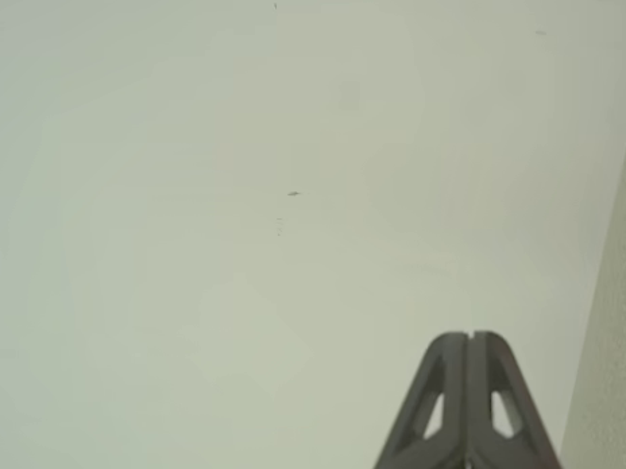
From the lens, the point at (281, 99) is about 21.0 inches away.
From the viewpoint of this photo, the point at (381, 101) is 20.6 inches away.
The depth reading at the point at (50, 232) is 24.2 inches.
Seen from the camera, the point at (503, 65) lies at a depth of 19.6 inches.
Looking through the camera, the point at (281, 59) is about 20.5 inches away.
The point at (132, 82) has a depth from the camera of 21.4 inches.
